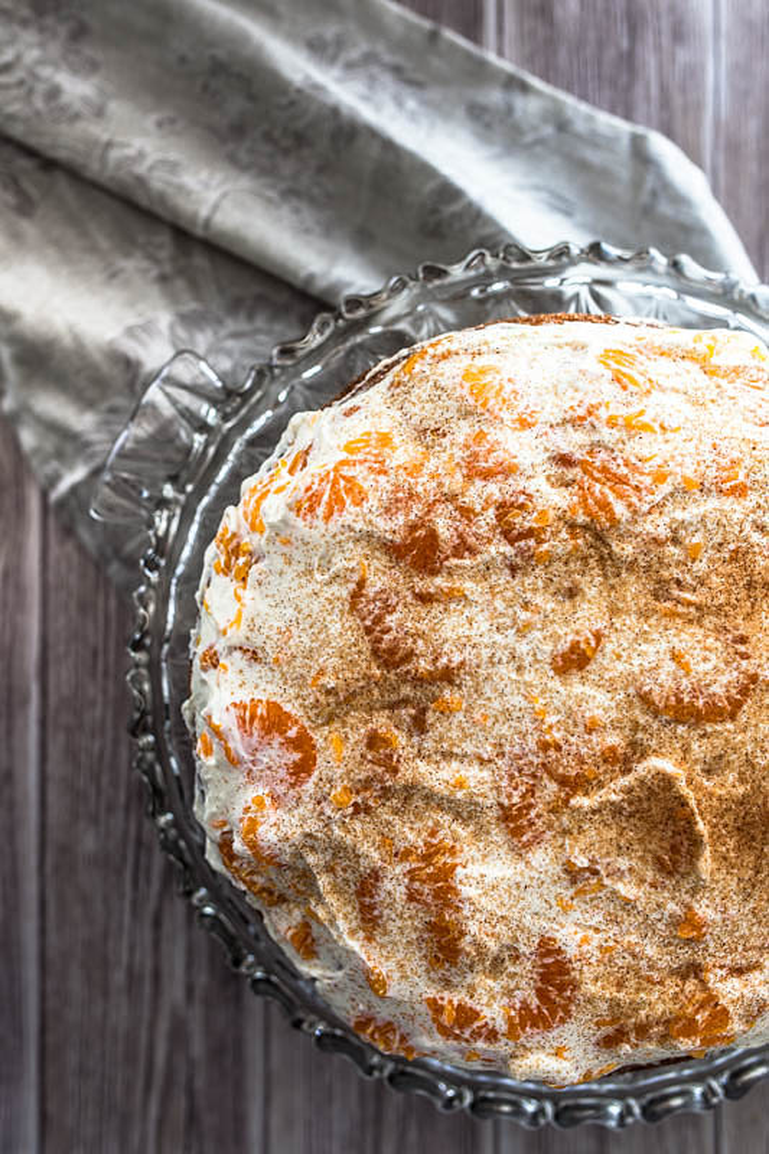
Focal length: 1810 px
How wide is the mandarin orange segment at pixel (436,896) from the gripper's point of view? 0.015 m
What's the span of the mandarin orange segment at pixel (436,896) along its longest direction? 0.040 m
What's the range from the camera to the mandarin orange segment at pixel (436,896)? 0.535 m
